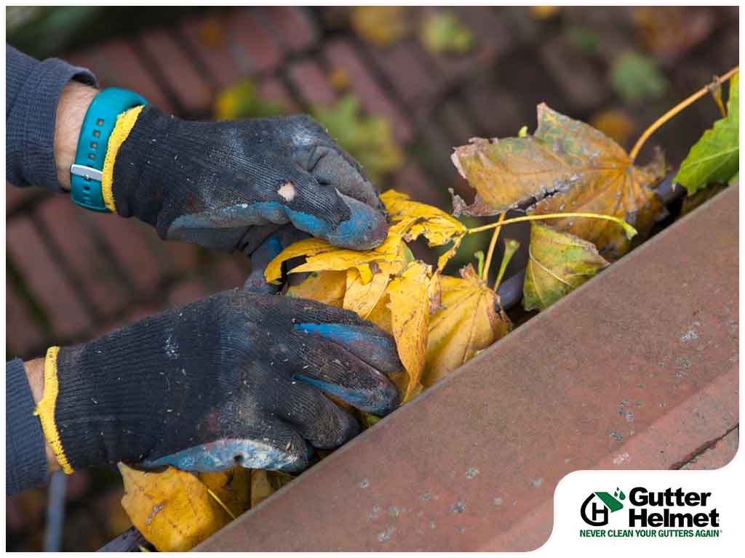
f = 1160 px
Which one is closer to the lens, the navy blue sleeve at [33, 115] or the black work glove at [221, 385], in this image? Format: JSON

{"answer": "black work glove"}

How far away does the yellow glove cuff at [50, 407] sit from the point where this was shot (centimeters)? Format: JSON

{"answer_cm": 62.4}

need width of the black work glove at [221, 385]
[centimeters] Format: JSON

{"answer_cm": 8.9}

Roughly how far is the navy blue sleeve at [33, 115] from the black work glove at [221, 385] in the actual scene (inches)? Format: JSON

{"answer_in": 8.9}

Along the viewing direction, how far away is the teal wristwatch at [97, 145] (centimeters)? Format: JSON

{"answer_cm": 70.9}

